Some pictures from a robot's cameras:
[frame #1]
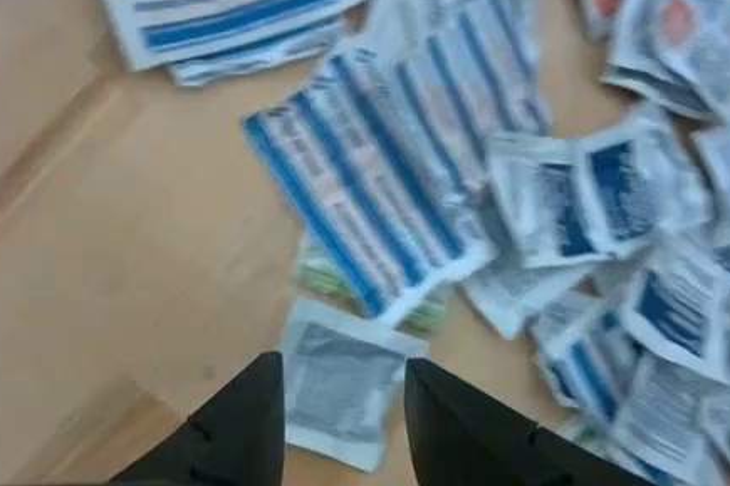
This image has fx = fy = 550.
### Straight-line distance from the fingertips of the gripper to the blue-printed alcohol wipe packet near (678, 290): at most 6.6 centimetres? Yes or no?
no

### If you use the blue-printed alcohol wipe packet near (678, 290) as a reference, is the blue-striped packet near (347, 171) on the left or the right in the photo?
left

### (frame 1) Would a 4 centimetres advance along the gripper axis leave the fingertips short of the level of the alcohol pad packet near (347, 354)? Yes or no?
yes

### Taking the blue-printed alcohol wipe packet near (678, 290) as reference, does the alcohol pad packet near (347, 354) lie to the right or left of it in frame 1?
left

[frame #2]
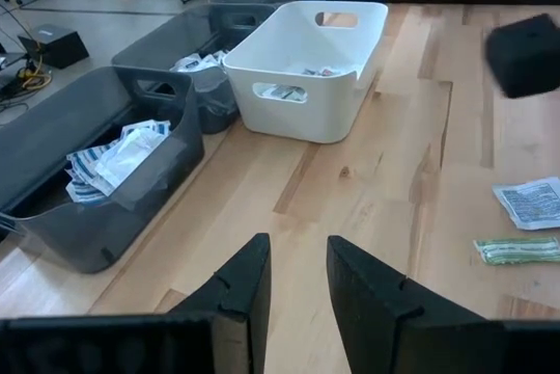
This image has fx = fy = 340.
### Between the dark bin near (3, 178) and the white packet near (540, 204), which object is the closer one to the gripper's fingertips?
the white packet

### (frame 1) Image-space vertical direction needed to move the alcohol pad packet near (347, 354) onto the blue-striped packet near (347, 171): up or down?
up

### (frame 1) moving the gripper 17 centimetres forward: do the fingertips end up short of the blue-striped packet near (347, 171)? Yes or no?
no

